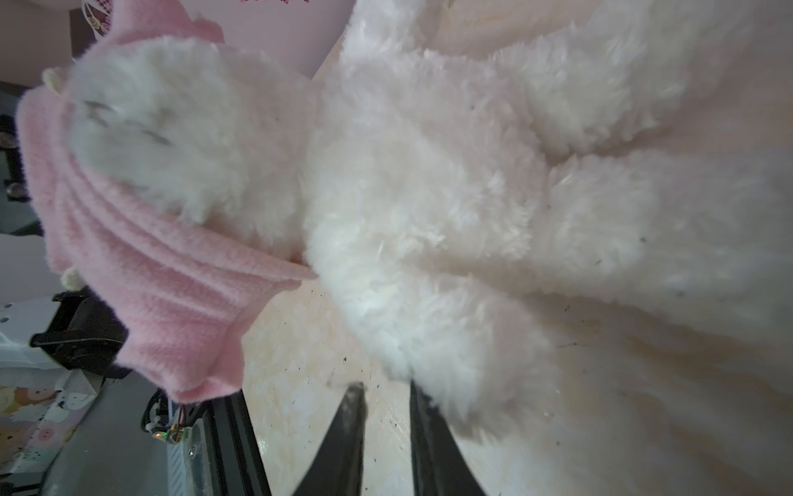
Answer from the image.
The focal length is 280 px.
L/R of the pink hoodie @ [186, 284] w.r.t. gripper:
left
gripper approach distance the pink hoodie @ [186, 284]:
2.2 centimetres
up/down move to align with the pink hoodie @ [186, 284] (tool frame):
up by 2.7 centimetres
